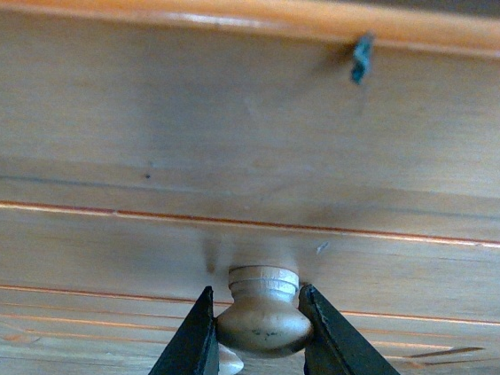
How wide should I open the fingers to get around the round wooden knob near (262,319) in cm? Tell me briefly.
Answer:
Just about 1.8 cm.
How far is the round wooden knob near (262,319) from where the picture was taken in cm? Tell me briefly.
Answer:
Depth: 7.7 cm.
